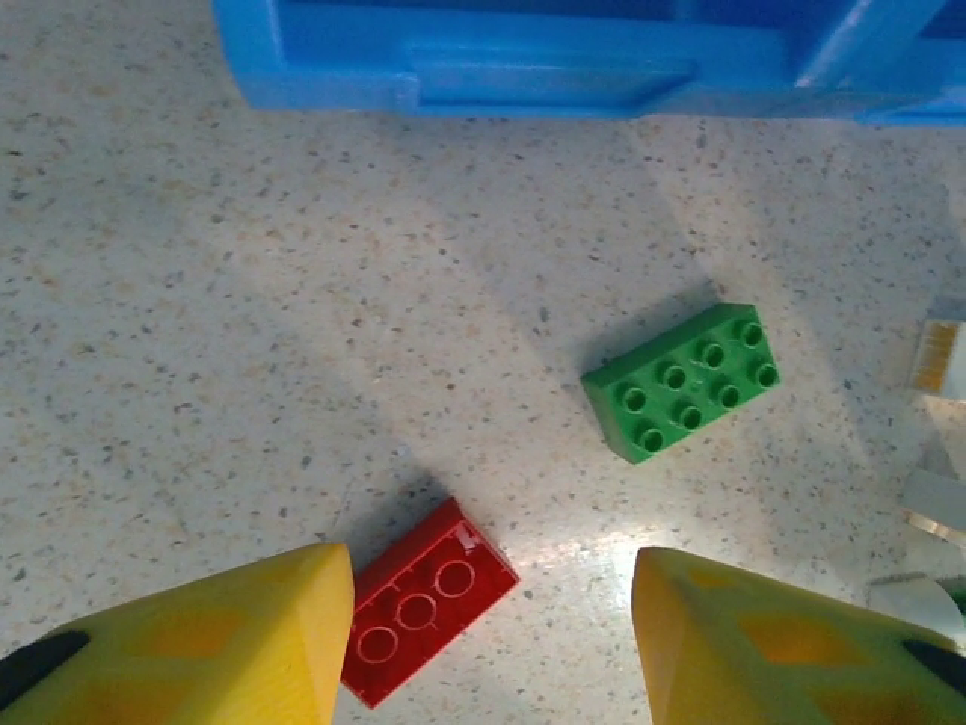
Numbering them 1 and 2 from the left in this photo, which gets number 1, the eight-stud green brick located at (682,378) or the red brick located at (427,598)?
the red brick
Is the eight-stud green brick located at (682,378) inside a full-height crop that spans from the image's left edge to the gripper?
no
